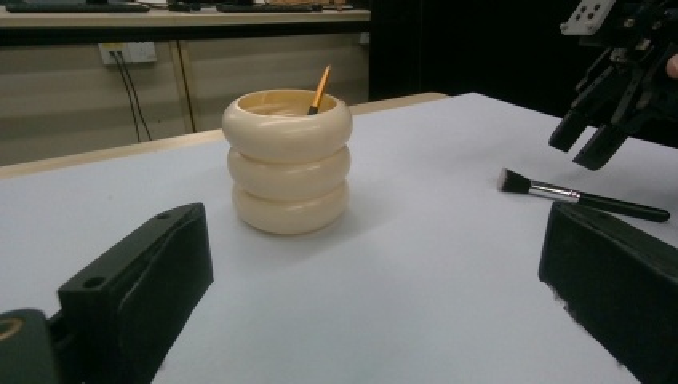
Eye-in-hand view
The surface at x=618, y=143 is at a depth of 29.9 cm.
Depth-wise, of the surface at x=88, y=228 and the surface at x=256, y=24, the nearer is the surface at x=88, y=228.
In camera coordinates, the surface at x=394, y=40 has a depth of 146.4 cm.
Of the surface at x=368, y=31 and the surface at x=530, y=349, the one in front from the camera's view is the surface at x=530, y=349.
